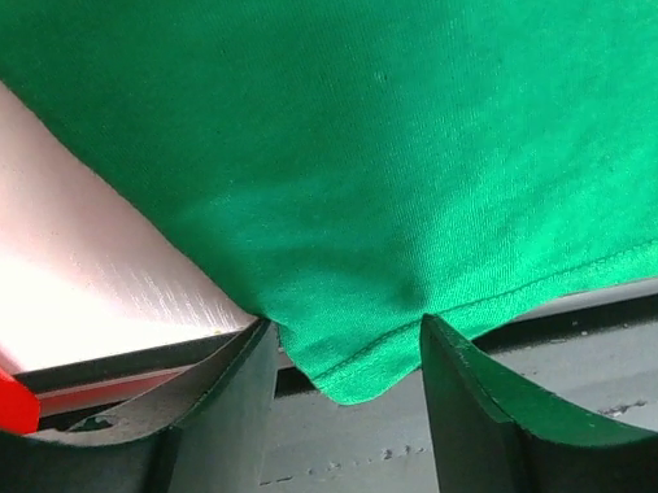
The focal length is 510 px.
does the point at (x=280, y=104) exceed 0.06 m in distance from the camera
yes

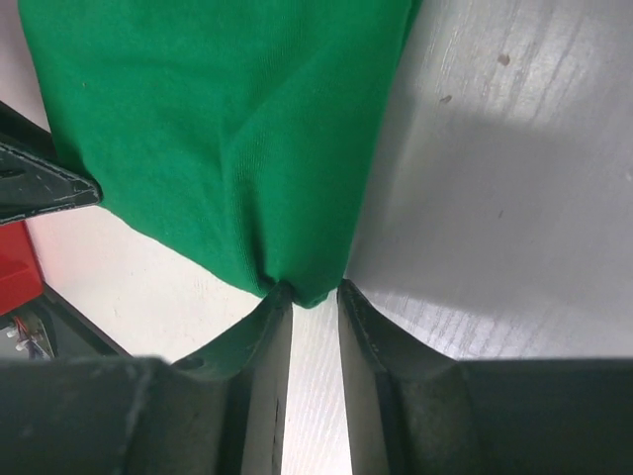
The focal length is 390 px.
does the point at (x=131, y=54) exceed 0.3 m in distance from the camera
no

